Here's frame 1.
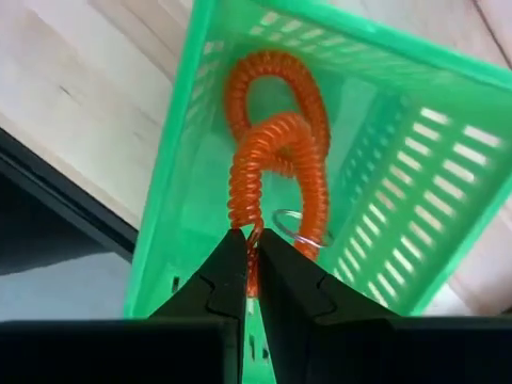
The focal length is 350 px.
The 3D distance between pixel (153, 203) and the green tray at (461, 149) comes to 11.3 cm.
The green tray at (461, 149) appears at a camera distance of 13.5 cm.
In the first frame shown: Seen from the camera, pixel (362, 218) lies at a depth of 18.0 cm.
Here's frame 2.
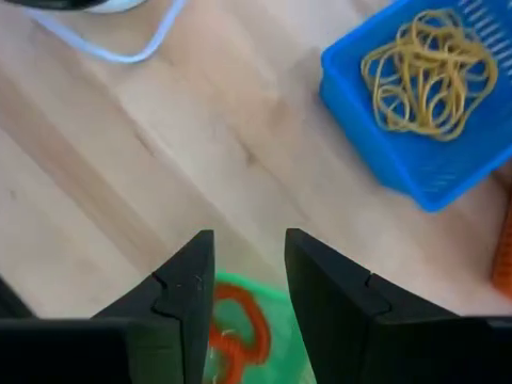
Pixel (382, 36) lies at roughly 25.6 cm from the camera.
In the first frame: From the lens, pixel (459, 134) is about 13.6 cm away.
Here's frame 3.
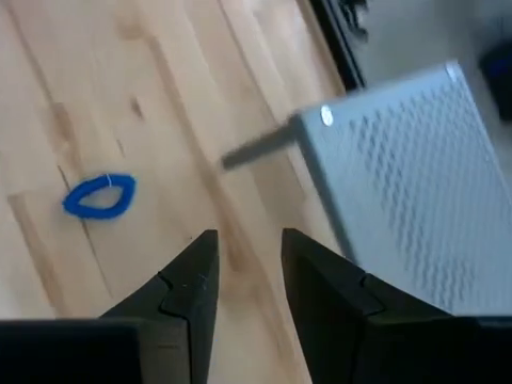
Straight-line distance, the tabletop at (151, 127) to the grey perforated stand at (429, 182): 25.0 cm.
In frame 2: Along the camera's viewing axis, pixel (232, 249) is 24.8 cm out.
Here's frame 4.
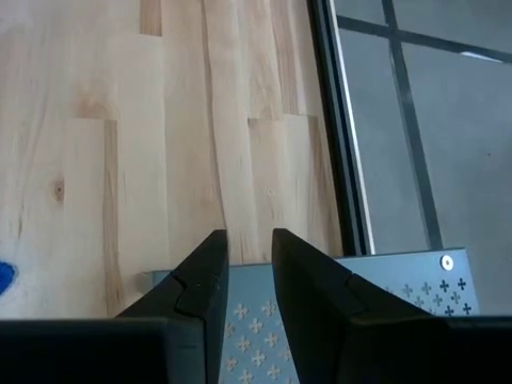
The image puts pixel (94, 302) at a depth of 27.1 cm.
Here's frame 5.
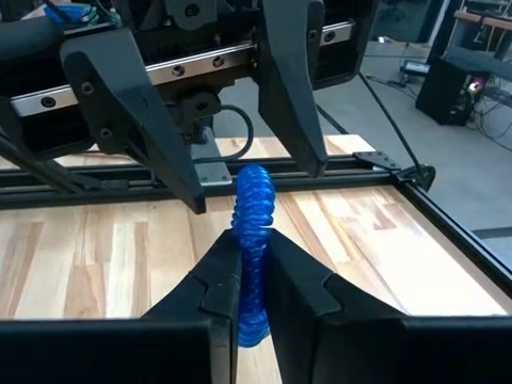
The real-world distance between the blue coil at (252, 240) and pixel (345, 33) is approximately 14.0 cm.
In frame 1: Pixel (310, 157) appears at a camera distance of 12.6 cm.
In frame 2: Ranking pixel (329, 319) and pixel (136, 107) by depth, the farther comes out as pixel (136, 107).
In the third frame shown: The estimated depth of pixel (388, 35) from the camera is 196.2 cm.
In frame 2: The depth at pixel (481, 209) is 27.5 cm.
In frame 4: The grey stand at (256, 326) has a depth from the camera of 18.3 cm.
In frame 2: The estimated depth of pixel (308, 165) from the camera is 25.7 cm.
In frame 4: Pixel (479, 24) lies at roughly 213.9 cm from the camera.
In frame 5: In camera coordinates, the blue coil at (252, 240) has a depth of 9.4 cm.
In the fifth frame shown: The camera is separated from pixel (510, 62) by 316.9 cm.
